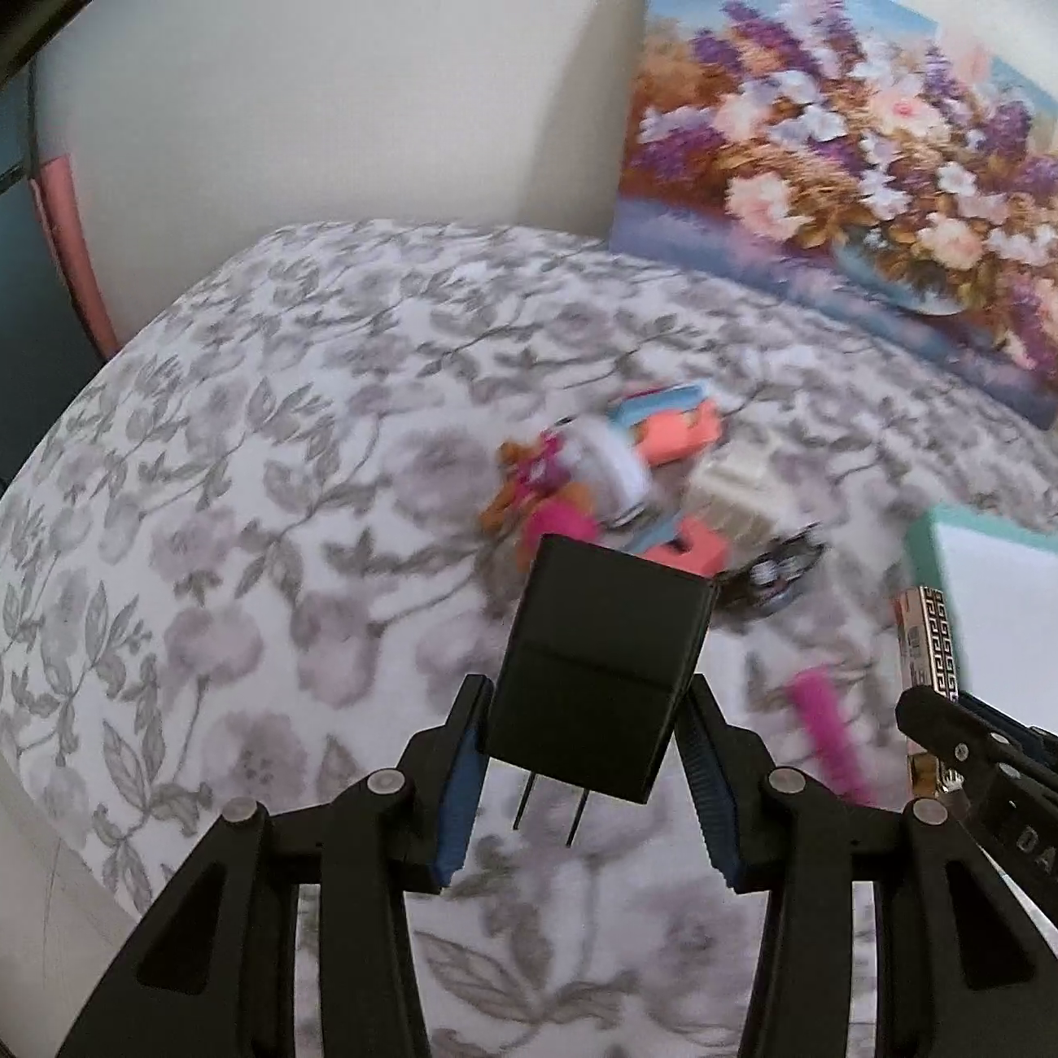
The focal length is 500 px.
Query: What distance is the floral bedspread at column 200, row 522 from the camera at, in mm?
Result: Its depth is about 247 millimetres.
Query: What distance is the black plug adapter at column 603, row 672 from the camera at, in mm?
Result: Its depth is about 99 millimetres.
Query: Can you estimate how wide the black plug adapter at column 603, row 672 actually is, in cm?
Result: I'd say 4 centimetres.
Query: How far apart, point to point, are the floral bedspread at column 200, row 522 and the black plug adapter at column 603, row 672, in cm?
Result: Roughly 29 centimetres in a straight line.
